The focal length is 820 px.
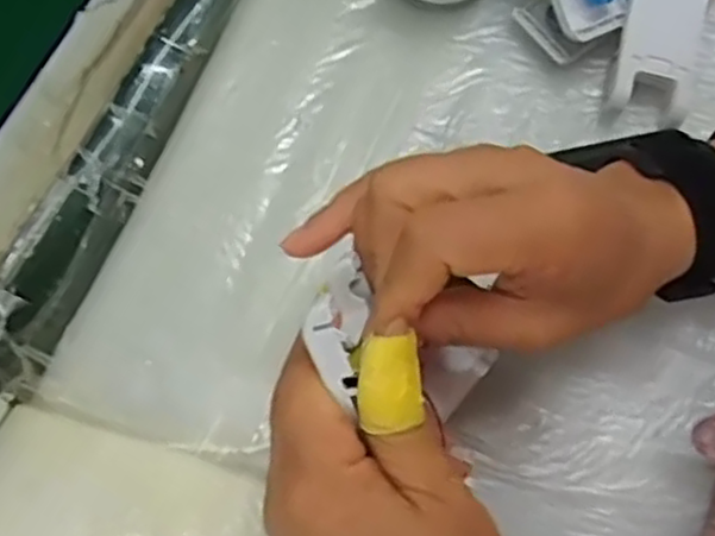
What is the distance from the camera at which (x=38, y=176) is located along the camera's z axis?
40.3cm

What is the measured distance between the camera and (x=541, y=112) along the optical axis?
409 millimetres

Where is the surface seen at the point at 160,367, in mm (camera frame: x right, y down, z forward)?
(-89, 44, 372)

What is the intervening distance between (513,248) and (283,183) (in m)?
0.181

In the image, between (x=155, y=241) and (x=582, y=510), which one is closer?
(x=582, y=510)

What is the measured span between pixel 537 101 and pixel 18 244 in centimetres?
26.5

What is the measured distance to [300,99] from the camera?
0.413 m

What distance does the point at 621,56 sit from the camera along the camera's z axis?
0.395m

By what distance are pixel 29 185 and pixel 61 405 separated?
11.3 cm

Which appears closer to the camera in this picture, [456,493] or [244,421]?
[456,493]

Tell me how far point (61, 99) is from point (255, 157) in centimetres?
10.8

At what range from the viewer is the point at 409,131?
0.408 meters

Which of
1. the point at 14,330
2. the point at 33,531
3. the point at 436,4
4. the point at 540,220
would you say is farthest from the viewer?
the point at 436,4

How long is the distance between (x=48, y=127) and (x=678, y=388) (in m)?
0.327

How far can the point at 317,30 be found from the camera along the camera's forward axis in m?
0.425

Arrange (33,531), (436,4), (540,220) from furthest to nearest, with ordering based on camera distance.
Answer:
(436,4) > (33,531) > (540,220)

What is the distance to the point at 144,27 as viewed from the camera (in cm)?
42.4

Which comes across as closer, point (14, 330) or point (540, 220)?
point (540, 220)

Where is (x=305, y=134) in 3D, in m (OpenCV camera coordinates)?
(-0.027, -0.068, 0.408)

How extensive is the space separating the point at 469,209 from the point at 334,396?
7.1cm

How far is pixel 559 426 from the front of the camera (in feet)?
1.182

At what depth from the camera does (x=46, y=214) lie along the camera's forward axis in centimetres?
39.7

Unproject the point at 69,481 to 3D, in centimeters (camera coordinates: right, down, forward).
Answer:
(-12.1, 8.9, 34.8)
